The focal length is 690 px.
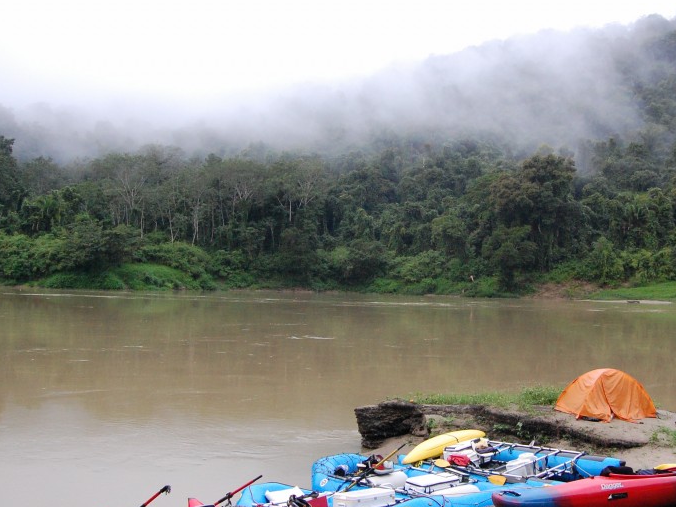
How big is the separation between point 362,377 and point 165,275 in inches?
1345

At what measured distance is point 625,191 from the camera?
164ft

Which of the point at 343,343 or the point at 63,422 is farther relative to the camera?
the point at 343,343

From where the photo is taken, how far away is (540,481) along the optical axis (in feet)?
23.0

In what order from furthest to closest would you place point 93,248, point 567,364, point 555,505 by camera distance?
1. point 93,248
2. point 567,364
3. point 555,505

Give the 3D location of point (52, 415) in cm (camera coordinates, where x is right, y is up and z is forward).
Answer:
(-450, -256, 1151)

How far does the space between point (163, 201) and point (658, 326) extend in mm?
37628

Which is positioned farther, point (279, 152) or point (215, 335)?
point (279, 152)

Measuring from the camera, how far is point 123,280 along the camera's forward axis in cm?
4520

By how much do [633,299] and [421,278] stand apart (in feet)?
48.2

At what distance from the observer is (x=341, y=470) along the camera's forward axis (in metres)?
7.66

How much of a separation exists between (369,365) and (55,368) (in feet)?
22.4

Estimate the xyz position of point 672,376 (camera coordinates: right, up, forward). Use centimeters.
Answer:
(748, -276, 1504)

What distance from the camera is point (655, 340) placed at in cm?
2127

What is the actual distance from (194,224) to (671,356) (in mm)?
39581

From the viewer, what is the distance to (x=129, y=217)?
2095 inches

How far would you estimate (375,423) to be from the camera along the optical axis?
9.85 m

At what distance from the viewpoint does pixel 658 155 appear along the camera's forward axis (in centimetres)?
5851

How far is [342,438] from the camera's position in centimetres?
1033

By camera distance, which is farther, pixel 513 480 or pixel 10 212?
pixel 10 212

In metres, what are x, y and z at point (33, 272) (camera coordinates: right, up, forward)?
(-18.89, -1.15, 45.12)

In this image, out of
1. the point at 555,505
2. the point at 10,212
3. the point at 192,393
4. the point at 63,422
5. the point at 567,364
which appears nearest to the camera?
the point at 555,505

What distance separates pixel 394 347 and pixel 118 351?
722 centimetres
